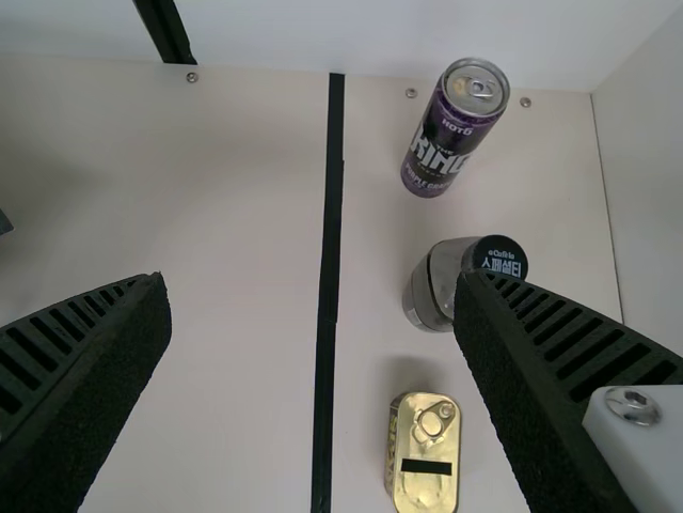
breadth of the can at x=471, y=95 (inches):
2.0
